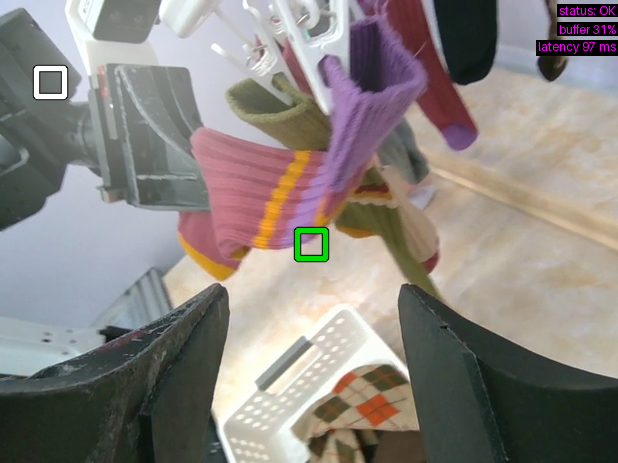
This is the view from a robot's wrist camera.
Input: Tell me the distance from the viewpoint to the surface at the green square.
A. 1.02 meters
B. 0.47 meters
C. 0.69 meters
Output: C. 0.69 meters
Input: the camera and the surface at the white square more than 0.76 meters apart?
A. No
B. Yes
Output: A. No
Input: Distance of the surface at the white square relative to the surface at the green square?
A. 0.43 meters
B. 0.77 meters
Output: A. 0.43 meters
